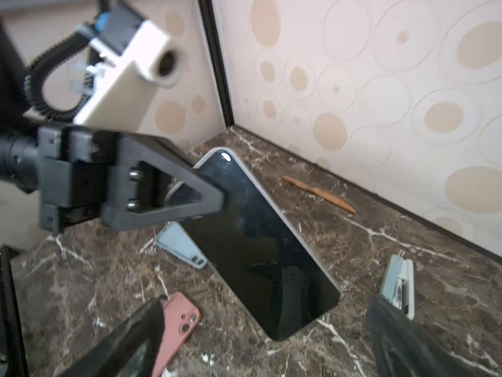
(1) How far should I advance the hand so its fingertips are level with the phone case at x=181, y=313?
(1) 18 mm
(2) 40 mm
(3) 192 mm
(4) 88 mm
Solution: (3)
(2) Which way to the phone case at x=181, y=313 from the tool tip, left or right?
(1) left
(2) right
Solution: (1)
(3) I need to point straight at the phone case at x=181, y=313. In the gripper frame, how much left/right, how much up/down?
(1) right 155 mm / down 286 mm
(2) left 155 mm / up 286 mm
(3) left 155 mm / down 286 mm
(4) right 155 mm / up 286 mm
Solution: (3)
